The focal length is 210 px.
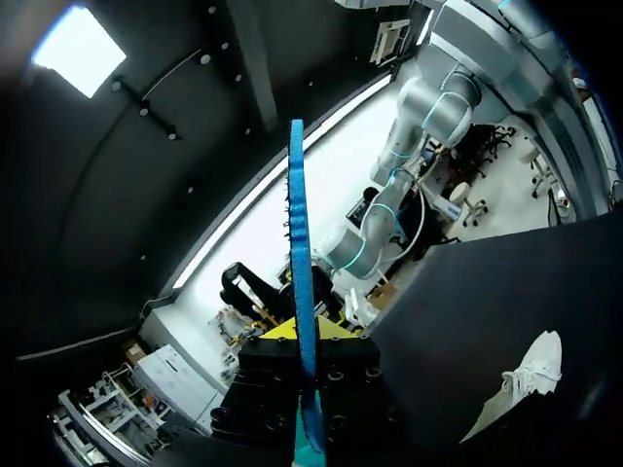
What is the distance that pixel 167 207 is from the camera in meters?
2.618

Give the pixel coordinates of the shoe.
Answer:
(521,385)

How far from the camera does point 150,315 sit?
8.486 feet

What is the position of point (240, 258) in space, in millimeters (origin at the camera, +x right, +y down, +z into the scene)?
(-1144, 330, 3291)

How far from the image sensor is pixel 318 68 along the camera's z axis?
2.833 metres

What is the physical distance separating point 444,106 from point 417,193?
5.524 feet

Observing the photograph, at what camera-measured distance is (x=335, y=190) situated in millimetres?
3380

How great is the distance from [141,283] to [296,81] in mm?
4573

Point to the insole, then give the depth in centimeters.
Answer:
(300, 273), 8.1 centimeters

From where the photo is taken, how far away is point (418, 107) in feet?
1.138

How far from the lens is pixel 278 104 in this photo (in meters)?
3.009

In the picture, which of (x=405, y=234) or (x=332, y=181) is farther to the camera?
(x=332, y=181)

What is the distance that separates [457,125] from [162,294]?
13.562 ft

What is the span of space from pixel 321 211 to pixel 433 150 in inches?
97.50

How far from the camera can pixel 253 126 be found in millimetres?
2937

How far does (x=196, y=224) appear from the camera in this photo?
2.953 metres

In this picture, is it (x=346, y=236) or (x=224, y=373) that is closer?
(x=346, y=236)

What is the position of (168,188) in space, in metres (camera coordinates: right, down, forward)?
(-2.009, -0.718, 2.377)

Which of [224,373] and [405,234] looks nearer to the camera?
[405,234]
